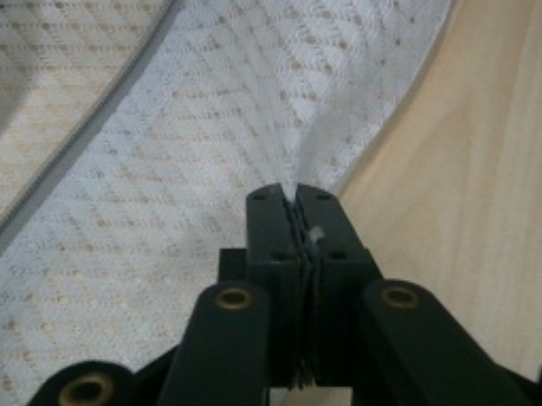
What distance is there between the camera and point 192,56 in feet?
0.41

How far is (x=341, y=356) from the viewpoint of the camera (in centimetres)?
7.6

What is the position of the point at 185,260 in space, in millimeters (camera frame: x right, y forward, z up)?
(-20, 110, -14)

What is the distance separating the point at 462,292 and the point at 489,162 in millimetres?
37

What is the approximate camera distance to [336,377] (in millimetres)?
77

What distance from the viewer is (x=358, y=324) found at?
2.77 inches

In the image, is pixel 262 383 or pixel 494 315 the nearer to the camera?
pixel 262 383

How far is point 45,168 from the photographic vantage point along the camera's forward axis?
4.86 inches

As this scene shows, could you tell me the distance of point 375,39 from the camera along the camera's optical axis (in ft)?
0.34

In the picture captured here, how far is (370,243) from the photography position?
117 millimetres

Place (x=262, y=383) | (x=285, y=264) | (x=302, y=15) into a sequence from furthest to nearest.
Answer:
1. (x=302, y=15)
2. (x=285, y=264)
3. (x=262, y=383)

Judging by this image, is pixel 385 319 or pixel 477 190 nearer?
pixel 385 319

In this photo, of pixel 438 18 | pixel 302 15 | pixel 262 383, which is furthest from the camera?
pixel 438 18

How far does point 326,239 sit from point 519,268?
6.6 cm

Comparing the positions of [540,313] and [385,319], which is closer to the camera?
[385,319]

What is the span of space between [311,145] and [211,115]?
3.5 cm

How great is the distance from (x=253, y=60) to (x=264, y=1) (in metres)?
0.02

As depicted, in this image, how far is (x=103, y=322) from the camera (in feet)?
0.36

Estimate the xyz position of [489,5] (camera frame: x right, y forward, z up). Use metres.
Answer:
(0.066, 0.141, 0.060)

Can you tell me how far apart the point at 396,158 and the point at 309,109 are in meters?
0.04

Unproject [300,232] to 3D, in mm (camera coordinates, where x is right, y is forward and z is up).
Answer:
(5, 85, -5)

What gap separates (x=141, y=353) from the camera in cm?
10.3
